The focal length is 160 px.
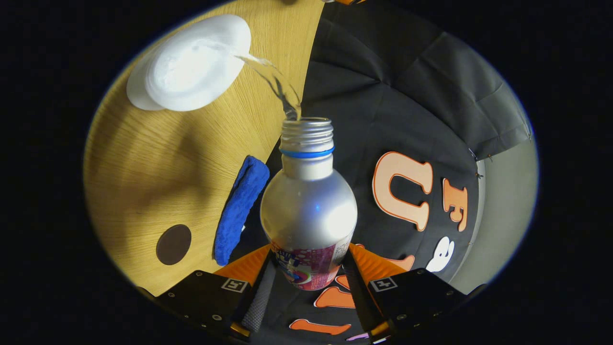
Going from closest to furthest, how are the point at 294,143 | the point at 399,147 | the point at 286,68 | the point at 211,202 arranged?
the point at 294,143 → the point at 211,202 → the point at 286,68 → the point at 399,147

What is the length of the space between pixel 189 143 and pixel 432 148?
90.3 centimetres

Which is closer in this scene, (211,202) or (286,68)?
(211,202)

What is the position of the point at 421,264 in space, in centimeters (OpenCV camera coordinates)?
(48.4, 42.4, 41.6)

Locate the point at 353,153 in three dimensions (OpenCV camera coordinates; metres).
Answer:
(0.165, -0.096, 0.543)

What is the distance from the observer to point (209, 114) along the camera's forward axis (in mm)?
178

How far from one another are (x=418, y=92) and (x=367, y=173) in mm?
619

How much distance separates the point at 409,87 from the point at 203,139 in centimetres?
89.9

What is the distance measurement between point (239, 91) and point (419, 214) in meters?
0.70

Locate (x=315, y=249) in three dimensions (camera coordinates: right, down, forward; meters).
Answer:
(0.004, 0.048, 0.080)

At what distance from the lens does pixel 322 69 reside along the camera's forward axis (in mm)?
602

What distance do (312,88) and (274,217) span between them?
0.72 metres

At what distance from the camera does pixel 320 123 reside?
0.07 meters

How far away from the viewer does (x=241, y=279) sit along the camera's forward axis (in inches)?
2.89

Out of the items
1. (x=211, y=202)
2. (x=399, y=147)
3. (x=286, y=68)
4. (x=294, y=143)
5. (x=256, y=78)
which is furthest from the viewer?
(x=399, y=147)

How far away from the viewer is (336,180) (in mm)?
87

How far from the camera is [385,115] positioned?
0.59m

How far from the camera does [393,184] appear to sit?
0.51m

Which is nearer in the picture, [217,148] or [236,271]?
[236,271]

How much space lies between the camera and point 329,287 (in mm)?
374

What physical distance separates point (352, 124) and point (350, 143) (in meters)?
0.10

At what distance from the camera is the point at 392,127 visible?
1.905 feet

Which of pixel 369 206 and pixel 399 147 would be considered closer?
pixel 369 206
